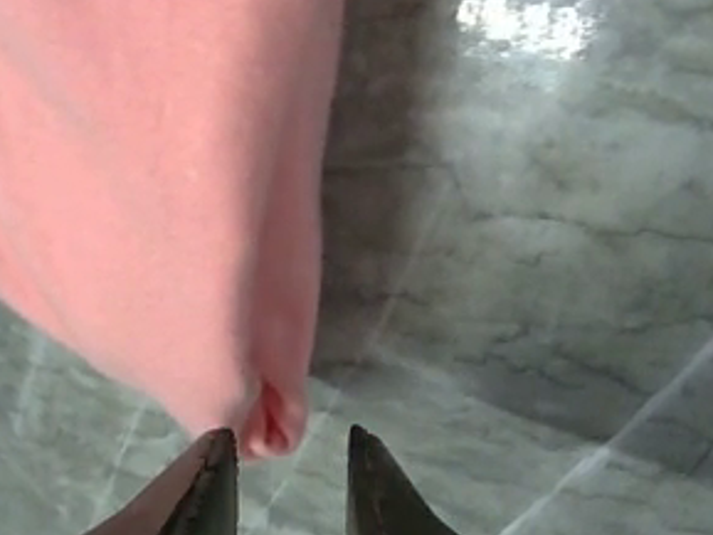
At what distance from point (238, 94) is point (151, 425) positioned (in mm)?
108

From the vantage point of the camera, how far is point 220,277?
0.135 metres

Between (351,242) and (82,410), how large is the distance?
0.098 metres

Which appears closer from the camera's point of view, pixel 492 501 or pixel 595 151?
pixel 595 151

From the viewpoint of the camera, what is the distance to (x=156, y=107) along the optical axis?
0.127 m

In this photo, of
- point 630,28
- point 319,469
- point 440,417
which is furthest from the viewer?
point 319,469

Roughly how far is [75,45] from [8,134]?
2.4 cm

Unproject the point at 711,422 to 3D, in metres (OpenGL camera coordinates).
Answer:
(0.050, -0.022, -0.138)

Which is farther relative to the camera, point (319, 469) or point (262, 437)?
point (319, 469)

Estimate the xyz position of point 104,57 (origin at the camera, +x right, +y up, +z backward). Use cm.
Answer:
(-3.3, 2.7, -12.8)

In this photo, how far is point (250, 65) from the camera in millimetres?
119

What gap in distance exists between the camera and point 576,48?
0.404 feet

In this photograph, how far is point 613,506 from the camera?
15.5 cm

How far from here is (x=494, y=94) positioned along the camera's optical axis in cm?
13.2

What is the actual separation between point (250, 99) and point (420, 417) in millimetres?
69

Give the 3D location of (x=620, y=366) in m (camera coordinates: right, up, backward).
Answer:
(0.038, -0.014, -0.142)

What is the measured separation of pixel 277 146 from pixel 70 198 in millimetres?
37

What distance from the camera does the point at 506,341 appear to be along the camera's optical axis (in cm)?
15.0

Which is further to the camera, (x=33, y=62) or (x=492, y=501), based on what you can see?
(x=492, y=501)

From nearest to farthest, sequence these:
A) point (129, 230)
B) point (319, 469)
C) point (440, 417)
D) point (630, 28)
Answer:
1. point (630, 28)
2. point (129, 230)
3. point (440, 417)
4. point (319, 469)

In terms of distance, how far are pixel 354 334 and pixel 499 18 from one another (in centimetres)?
6.1

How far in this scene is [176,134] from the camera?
0.128 metres

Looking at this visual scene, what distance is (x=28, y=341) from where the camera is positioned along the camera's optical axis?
21.8cm
